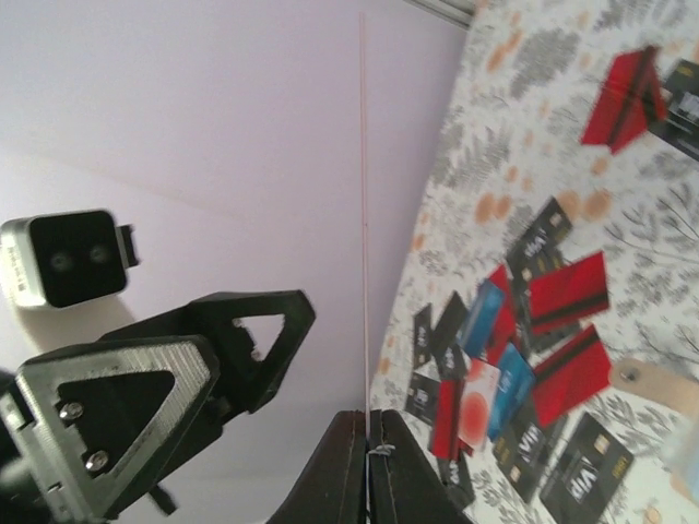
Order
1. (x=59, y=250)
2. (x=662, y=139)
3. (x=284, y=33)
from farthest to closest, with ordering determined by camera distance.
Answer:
(x=284, y=33), (x=662, y=139), (x=59, y=250)

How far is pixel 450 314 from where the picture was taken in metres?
0.587

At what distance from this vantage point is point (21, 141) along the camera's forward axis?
65.0 cm

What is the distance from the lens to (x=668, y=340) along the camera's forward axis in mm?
303

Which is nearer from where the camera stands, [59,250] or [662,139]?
[59,250]

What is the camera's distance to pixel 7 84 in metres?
0.641

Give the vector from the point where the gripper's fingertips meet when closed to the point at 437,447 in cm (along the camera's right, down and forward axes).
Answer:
(9.6, 17.8, 43.9)

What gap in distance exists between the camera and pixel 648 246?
0.338m

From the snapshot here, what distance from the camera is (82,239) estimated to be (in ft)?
0.722

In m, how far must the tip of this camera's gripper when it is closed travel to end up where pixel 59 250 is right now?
0.182

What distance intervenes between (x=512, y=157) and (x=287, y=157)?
0.356m

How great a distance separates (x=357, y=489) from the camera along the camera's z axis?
67 mm

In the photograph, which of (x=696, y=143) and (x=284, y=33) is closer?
(x=696, y=143)

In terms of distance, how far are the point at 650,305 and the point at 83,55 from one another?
748mm

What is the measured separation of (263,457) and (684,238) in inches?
26.75

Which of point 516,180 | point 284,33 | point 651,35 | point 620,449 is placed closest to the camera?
point 620,449

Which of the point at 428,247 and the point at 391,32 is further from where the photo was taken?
the point at 391,32

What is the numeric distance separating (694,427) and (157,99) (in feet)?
2.383

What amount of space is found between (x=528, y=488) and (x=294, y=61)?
66.2 cm

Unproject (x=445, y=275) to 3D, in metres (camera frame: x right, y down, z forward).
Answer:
(0.130, 0.019, 0.633)

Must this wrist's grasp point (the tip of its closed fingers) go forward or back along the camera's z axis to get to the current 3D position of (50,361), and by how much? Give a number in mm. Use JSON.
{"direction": "forward", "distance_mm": 80}

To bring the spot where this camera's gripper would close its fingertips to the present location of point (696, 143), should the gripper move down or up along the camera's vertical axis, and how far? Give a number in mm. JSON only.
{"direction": "up", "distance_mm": 119}

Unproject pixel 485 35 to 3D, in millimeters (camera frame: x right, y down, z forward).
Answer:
(208, -347, 711)

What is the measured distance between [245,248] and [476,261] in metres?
0.363

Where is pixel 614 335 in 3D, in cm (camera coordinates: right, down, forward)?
(20.1, 5.6, 34.7)

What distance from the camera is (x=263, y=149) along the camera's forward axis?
0.738 m

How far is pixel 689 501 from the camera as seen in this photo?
26.3cm
